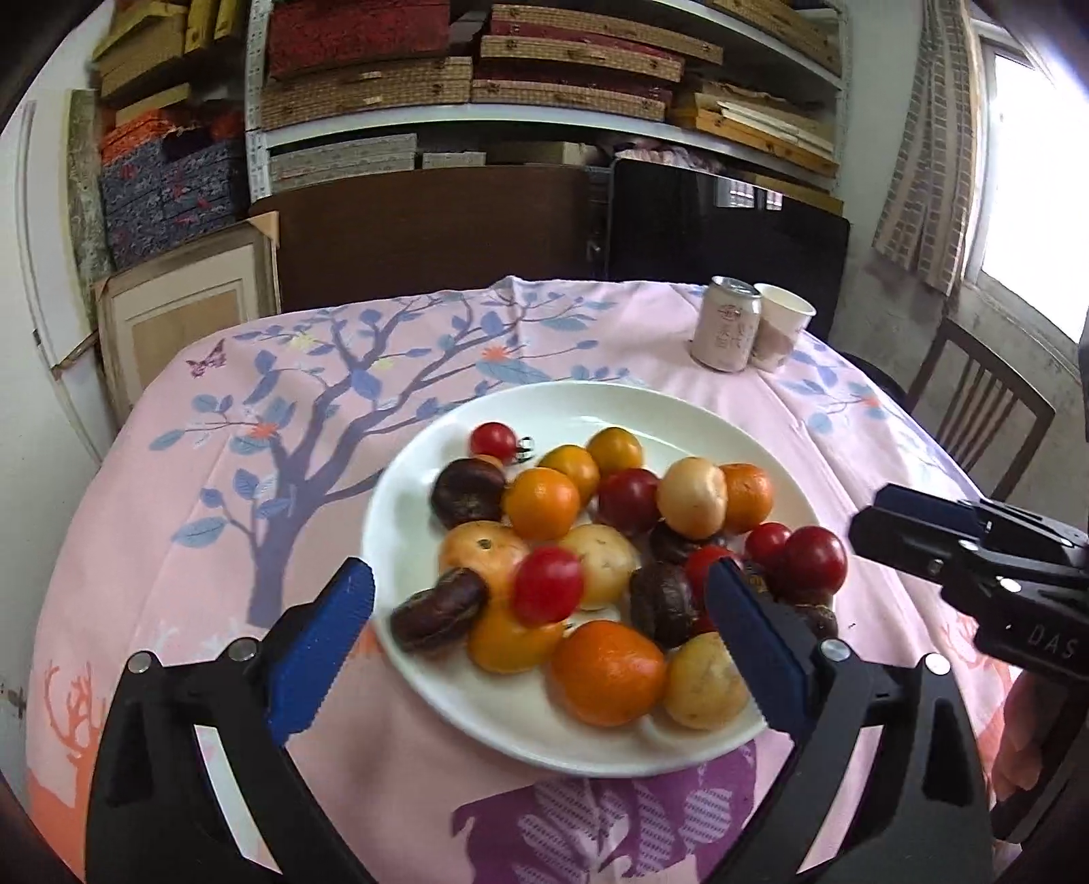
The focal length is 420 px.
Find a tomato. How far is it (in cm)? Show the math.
Pixel: (546, 585)
Opposite edges: (515, 575), (580, 600)
Span in the image = sqrt((580 - 515)^2 + (600 - 575)^2) = 70 px
Real span: about 2.6 cm
Depth = focal length * real span / span in the image = 420 * 2.6 / 70 = 15.6 cm
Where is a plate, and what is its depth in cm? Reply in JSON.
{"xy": [402, 524], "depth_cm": 21.0}
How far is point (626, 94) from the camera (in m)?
0.81
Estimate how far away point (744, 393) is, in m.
0.38
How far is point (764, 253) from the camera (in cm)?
105.6
